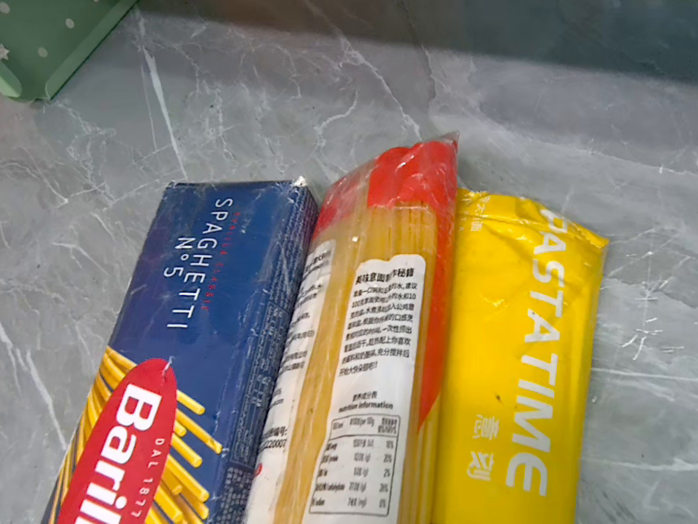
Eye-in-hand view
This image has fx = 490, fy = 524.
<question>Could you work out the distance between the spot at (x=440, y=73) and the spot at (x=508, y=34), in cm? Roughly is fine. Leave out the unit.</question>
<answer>6</answer>
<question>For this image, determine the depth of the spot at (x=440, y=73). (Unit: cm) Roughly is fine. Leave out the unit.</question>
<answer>33</answer>
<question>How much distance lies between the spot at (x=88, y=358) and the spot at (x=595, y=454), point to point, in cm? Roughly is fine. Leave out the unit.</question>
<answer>25</answer>
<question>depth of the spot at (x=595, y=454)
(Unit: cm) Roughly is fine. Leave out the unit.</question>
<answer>19</answer>
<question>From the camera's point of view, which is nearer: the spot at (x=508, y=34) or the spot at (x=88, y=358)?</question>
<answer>spot at (x=88, y=358)</answer>
